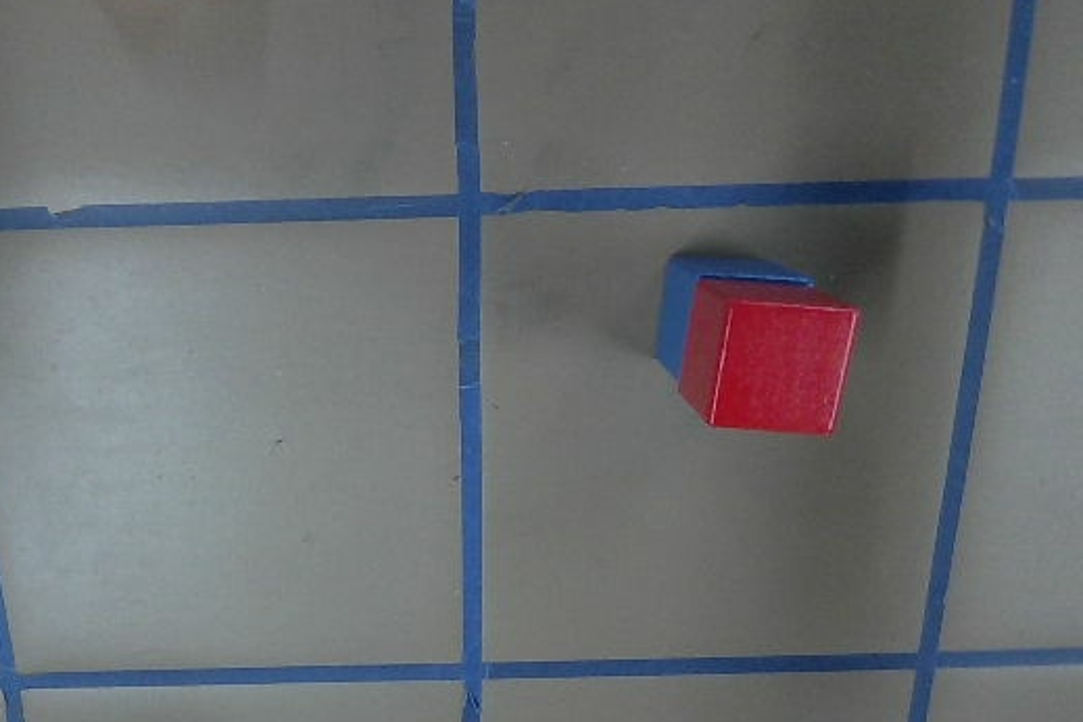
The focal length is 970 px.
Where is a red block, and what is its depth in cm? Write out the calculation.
Position in the image: (771, 343)
Opposite edges: (686, 344), (845, 370)
Span in pixels = √((845 - 686)² + (370 - 344)²) = 161 px
Physical span ≈ 6.2 cm
Depth = focal length × physical span / span in pixels = 970 × 6.2 / 161 = 37.4 cm
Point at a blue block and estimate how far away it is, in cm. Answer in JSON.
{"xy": [687, 270], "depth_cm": 41.2}
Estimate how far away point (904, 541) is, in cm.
48.6
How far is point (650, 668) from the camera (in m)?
0.509
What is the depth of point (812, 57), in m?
0.416
